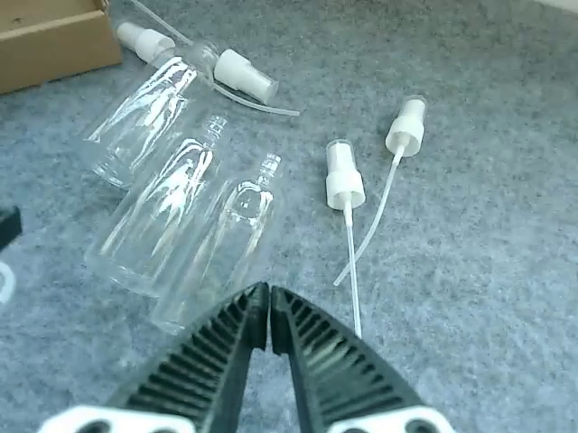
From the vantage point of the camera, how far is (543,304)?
240 millimetres

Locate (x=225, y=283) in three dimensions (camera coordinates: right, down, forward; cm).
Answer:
(-4.2, 3.7, 22.8)

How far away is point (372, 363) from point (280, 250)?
0.150 m

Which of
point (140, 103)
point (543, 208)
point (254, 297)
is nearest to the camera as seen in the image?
point (254, 297)

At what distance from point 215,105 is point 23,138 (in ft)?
0.401

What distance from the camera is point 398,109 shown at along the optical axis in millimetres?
297

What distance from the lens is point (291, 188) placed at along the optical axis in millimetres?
259

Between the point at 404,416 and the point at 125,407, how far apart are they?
5.2cm

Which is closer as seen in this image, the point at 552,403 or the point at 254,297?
the point at 254,297

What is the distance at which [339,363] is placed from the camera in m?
0.093

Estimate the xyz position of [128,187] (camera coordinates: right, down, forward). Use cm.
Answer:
(-10.4, -1.8, 24.8)

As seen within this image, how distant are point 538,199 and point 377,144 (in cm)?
11.3

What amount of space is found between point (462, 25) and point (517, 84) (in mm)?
70

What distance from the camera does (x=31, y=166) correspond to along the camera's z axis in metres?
0.250

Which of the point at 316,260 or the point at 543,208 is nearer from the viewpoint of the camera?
the point at 316,260

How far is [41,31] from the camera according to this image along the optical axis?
0.796 ft

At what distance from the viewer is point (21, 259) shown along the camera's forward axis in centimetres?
22.4

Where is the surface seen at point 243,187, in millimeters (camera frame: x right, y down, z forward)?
(-35, -19, 256)

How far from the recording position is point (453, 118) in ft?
0.977

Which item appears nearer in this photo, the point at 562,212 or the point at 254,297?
the point at 254,297

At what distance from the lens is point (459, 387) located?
215 millimetres

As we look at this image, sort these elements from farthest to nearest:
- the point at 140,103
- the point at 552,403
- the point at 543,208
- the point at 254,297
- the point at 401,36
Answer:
1. the point at 401,36
2. the point at 543,208
3. the point at 140,103
4. the point at 552,403
5. the point at 254,297

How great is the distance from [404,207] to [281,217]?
0.259ft
